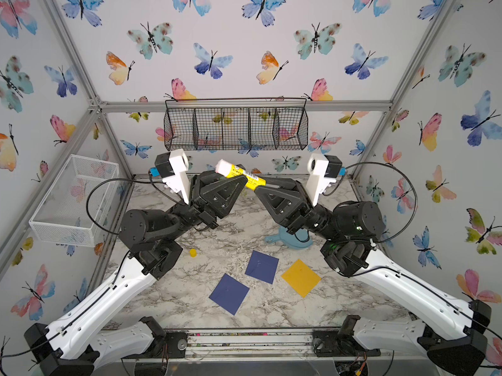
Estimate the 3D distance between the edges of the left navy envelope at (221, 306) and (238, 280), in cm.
10.8
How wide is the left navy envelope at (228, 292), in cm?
11.0
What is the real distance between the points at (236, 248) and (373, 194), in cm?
71.2
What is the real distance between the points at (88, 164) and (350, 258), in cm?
80.3
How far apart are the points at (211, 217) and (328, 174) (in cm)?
21.0
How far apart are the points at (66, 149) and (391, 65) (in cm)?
116.3
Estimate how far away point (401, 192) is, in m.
0.933
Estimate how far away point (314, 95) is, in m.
0.949
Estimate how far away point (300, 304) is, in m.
0.841
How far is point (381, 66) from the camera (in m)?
0.859
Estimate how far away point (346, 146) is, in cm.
114.4
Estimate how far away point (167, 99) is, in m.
0.939
